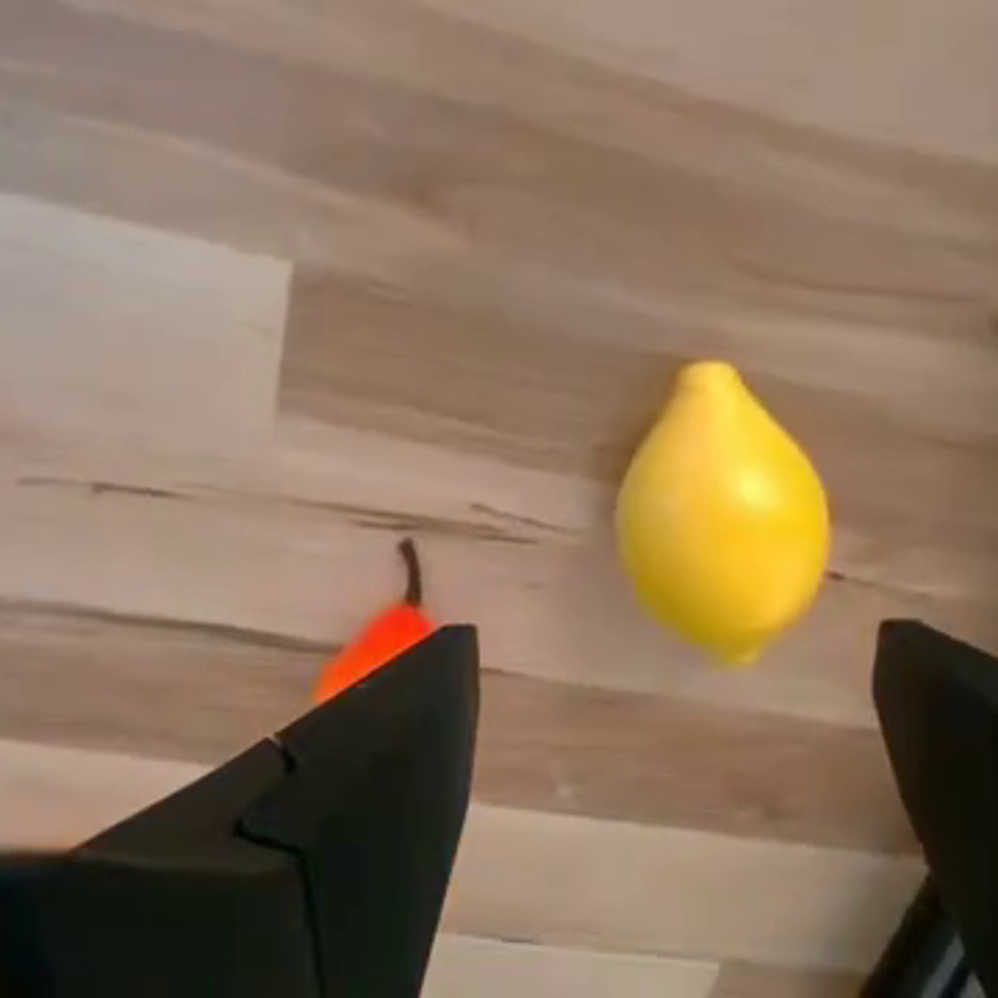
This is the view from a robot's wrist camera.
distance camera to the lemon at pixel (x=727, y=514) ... 17.1 centimeters
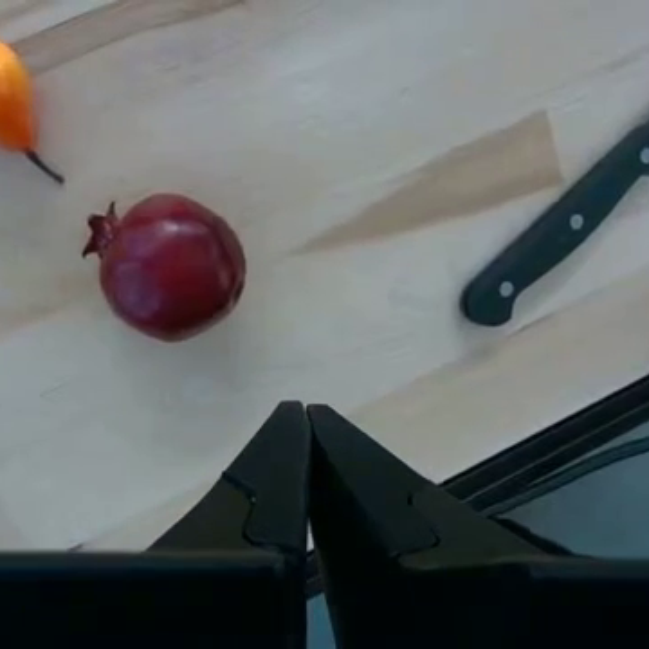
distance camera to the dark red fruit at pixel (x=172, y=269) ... 17.7 centimeters
